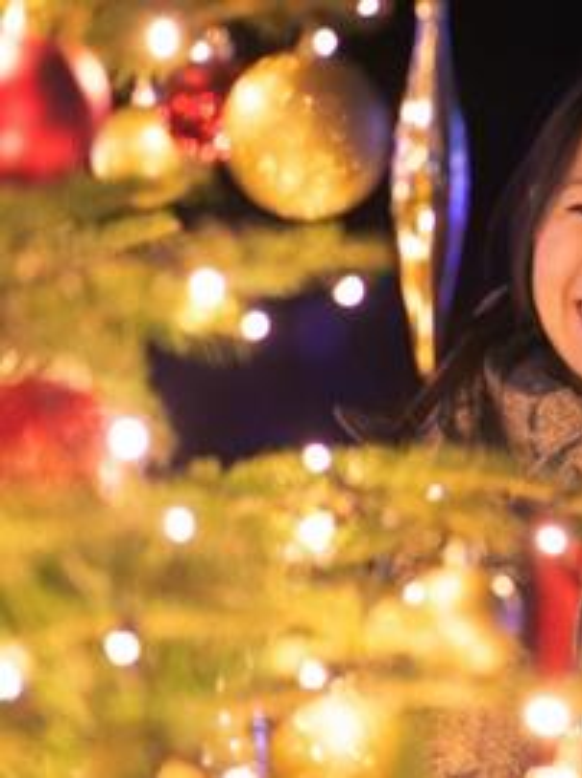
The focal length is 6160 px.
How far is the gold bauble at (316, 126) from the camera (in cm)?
363.2
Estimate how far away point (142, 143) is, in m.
3.533
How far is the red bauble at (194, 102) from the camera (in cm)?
363.6
